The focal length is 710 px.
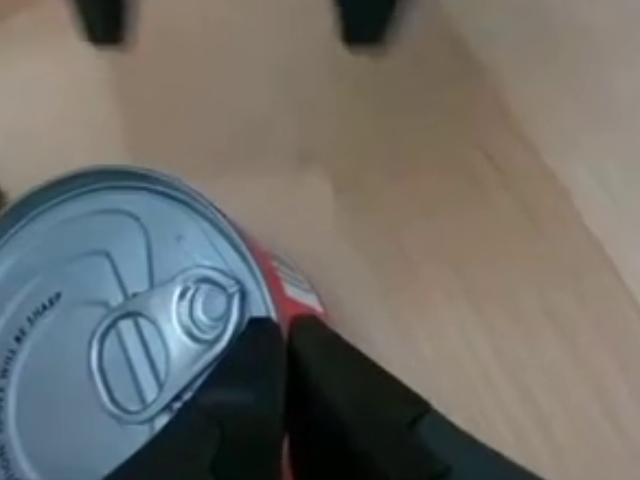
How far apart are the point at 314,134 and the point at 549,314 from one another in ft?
0.230

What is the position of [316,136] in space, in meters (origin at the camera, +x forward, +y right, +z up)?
(0.182, -0.001, 0.026)

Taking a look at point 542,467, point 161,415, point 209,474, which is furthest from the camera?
point 542,467

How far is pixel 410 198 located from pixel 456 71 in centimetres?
3.7

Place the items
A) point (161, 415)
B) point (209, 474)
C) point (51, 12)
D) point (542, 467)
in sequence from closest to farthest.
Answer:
1. point (209, 474)
2. point (161, 415)
3. point (542, 467)
4. point (51, 12)

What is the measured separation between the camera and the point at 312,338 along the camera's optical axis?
97 millimetres

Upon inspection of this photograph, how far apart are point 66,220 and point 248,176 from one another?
0.203 feet

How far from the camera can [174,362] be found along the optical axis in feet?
0.374

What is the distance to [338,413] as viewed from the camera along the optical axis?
0.252ft

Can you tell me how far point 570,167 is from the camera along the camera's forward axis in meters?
0.165

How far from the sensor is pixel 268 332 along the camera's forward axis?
3.89 inches

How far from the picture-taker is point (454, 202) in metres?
0.167

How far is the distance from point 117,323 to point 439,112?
9.8cm

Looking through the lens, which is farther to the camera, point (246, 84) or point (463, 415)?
point (246, 84)

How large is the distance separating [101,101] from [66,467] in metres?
0.121

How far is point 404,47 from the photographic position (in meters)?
0.189

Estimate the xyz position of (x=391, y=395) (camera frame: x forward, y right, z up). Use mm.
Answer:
(80, 7, -17)

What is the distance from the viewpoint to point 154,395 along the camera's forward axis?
11.3 centimetres

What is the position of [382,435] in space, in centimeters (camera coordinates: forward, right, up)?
(7.0, 0.6, -1.9)

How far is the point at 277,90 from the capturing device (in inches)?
7.52

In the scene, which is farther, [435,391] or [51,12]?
[51,12]

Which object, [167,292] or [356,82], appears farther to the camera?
[356,82]
